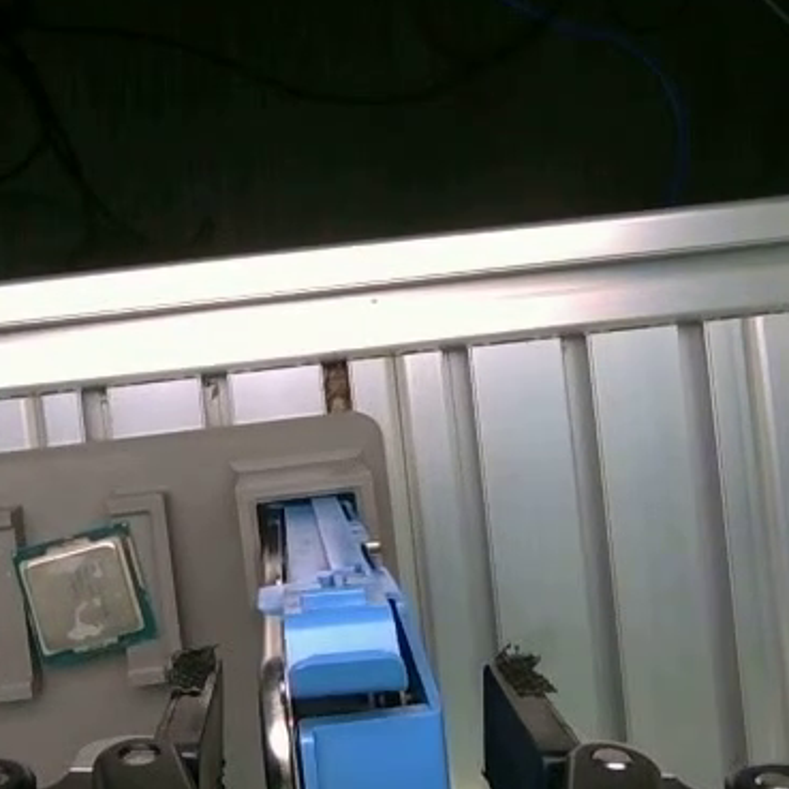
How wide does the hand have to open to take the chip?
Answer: 1.4 inches.
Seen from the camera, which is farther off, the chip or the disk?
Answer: The chip.
